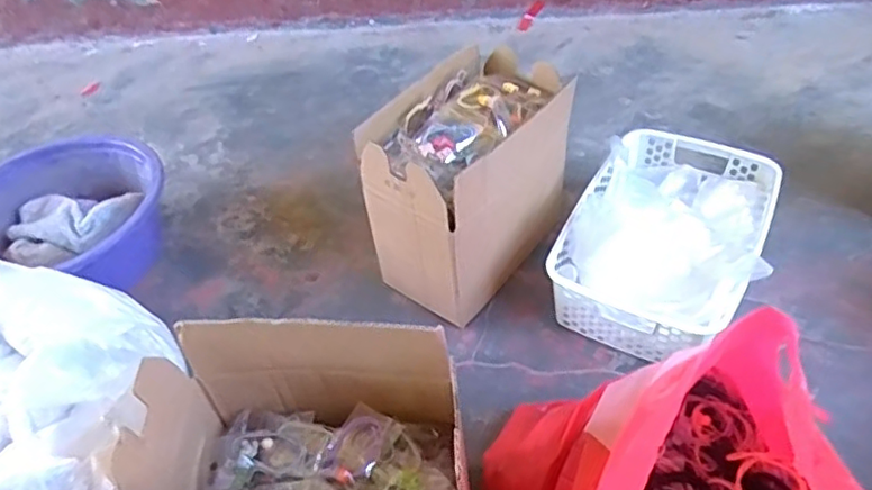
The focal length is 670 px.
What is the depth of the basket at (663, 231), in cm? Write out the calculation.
Opposite edges: (546, 268), (773, 269)
Physical size ≈ 26.3 cm
Size in the image = √((773 − 546)² + (269 − 268)²) = 227 px
Depth = focal length × physical size ÷ size in the image = 670 × 26.3 ÷ 227 = 77.6 cm
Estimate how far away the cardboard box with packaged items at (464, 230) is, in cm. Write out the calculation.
Opposite edges: (463, 48), (463, 327)
Physical size ≈ 33.0 cm
Size in the image = 327 − 48 = 279 px
Depth = focal length × physical size ÷ size in the image = 670 × 33.0 ÷ 279 = 79.2 cm
